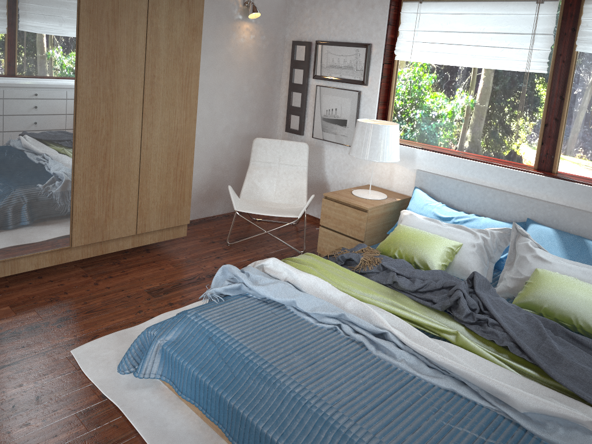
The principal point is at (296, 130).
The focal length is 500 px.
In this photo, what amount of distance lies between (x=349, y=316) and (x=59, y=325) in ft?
5.17

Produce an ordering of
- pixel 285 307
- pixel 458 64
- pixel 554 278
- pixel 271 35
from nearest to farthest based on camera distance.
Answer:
pixel 285 307 < pixel 554 278 < pixel 458 64 < pixel 271 35

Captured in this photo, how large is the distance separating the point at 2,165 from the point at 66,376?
3.98 ft

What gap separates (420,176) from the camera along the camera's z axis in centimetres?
400

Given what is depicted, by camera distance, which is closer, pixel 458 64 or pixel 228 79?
pixel 458 64

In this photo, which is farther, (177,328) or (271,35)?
(271,35)

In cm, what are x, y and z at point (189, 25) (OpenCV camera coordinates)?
(-74, -73, 352)

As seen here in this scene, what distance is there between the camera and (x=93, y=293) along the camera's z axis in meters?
3.08

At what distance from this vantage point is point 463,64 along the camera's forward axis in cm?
386

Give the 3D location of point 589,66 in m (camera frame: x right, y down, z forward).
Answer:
(1.93, -0.42, 3.31)

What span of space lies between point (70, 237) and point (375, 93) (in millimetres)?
2584

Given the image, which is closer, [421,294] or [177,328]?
[177,328]

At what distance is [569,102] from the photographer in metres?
3.40

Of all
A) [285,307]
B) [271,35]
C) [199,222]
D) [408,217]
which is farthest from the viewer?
[271,35]

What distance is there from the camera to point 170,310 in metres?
2.97

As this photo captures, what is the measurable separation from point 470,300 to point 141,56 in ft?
7.93

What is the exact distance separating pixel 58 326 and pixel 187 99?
1638 mm

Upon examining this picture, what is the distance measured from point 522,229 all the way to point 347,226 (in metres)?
1.22

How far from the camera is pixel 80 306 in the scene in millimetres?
2921

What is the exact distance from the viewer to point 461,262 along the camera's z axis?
310cm

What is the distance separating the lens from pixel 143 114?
3.37m

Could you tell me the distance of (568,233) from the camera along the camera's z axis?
3172 millimetres

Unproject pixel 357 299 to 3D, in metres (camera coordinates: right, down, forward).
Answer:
(0.31, 0.85, 2.54)
